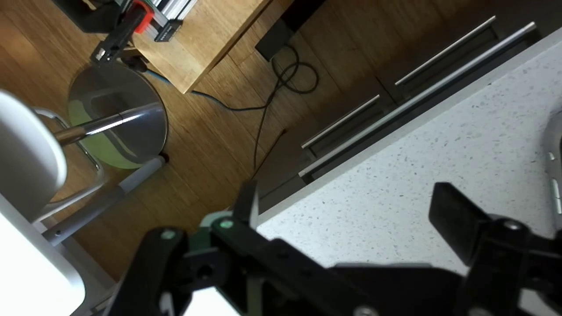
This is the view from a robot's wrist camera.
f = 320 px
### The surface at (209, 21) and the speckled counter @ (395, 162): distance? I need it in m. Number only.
0.323

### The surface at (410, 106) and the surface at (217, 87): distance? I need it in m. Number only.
1.072

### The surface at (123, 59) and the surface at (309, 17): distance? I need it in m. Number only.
0.735

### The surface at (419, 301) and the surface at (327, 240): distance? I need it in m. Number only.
0.341

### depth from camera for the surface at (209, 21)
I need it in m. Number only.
0.463

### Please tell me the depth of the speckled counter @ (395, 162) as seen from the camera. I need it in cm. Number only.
36.4

